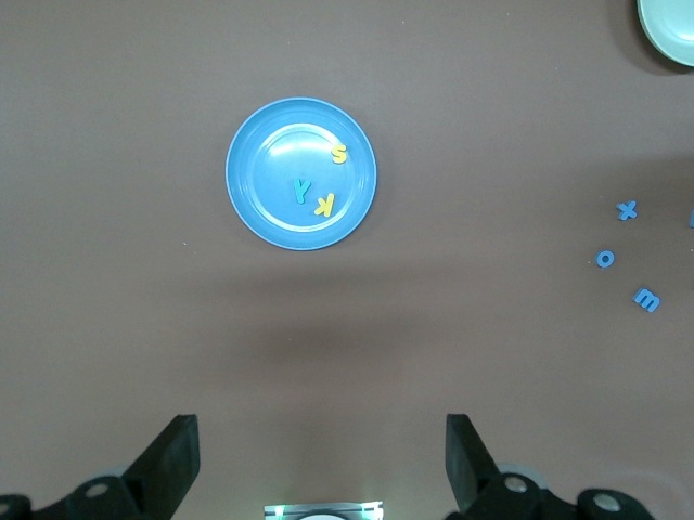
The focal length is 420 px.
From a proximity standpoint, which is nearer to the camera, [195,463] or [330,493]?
[195,463]

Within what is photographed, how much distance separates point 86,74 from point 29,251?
25.7cm

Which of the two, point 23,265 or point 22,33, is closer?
point 22,33

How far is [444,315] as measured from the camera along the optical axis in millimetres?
626

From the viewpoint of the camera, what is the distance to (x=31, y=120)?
54.9 centimetres

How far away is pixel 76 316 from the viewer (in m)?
0.606

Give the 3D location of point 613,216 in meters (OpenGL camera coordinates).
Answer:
(0.381, 0.070, -0.604)

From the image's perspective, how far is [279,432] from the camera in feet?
2.153

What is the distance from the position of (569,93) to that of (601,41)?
7.4 centimetres

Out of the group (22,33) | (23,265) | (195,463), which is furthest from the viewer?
(23,265)

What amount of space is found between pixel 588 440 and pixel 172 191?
749 millimetres

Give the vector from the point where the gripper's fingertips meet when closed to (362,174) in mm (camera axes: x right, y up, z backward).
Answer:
(27, 183, -403)

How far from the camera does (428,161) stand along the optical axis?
578 millimetres

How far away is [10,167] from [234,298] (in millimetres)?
344

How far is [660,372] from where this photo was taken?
0.659 metres

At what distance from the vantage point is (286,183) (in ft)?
1.870

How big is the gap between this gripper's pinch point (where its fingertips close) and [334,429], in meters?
0.532

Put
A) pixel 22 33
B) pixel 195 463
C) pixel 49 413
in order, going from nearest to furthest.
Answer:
pixel 195 463
pixel 22 33
pixel 49 413

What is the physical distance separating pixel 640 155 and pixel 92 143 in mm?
754

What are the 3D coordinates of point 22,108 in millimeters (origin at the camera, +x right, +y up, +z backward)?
(-429, 204, -545)

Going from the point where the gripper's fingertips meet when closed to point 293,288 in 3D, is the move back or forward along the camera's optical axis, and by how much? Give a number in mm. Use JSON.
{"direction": "forward", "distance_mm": 445}

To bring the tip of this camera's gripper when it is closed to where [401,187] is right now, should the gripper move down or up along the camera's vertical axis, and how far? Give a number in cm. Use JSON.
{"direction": "up", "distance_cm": 16.9}

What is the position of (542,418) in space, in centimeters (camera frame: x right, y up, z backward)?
(30.8, -24.7, -66.8)

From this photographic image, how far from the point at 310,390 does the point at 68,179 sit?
453 mm

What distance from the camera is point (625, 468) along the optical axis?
0.693 meters

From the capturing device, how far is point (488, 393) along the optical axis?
655mm

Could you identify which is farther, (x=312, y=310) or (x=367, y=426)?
(x=367, y=426)
